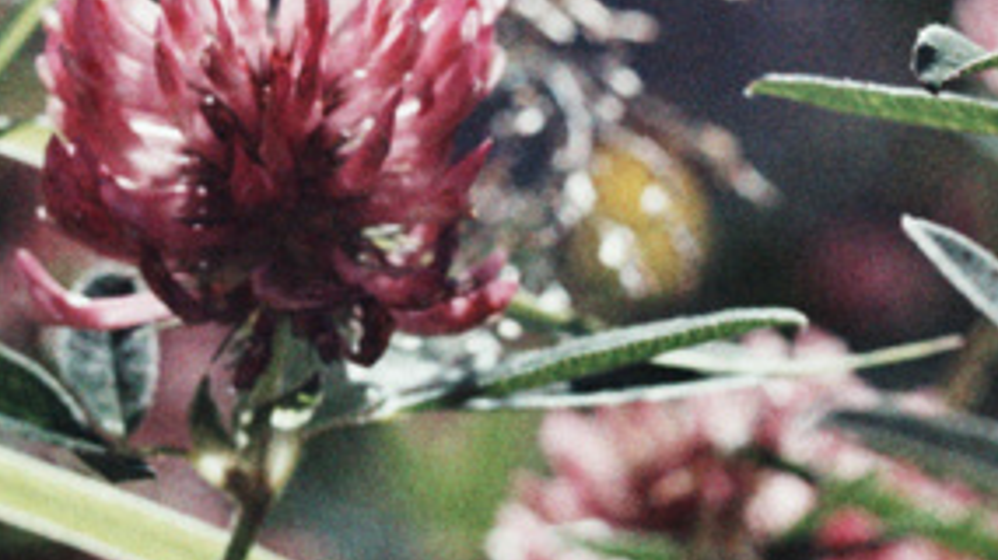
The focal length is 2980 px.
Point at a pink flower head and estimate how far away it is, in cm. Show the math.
Location: (271, 127)
Edges: (54, 8), (513, 281)
Apparent span = sqrt((513 - 54)^2 + (281 - 8)^2) = 534 px
Actual span: about 3.2 cm
Distance from the camera = focal length * actual span / apparent span = 2980 * 3.2 / 534 = 17.9 cm
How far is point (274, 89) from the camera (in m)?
0.179
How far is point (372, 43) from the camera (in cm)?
18.0
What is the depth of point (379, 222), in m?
0.176
